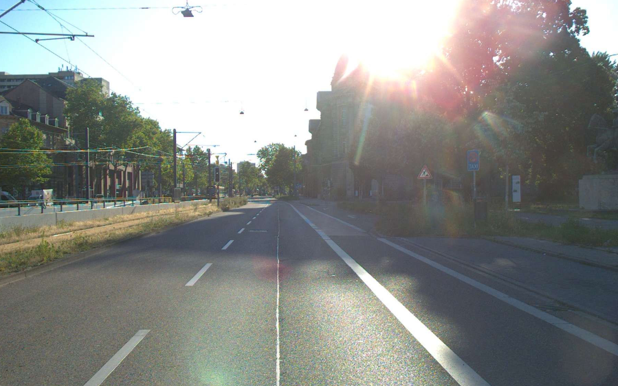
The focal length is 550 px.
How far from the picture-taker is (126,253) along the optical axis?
13.9m

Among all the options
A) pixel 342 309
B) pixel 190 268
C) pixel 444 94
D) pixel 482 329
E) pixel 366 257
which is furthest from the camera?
pixel 444 94

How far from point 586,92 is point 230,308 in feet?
126

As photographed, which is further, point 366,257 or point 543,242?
point 543,242

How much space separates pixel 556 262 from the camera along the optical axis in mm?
11510

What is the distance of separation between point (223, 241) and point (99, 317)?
416 inches

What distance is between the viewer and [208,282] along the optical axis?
9.47m

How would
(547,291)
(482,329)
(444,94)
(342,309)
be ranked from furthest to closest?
(444,94)
(547,291)
(342,309)
(482,329)

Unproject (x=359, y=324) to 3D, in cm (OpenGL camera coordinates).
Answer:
(59, -147, -653)

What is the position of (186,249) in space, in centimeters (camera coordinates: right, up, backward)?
(-328, -145, -1485)

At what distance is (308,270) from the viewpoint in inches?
435

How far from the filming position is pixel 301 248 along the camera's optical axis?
604 inches

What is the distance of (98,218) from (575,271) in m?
22.5

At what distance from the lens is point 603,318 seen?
694 centimetres

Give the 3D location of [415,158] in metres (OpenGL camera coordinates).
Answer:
(6.34, 1.98, -33.08)

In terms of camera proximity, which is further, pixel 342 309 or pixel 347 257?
pixel 347 257

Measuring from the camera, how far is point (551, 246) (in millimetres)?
13704

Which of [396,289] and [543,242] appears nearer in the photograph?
[396,289]

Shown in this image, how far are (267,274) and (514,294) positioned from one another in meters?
4.35

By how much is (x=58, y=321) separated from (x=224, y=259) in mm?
6415

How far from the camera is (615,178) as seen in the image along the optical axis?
28.1 metres

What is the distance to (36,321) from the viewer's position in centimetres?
664

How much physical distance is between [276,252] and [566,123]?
28793 millimetres
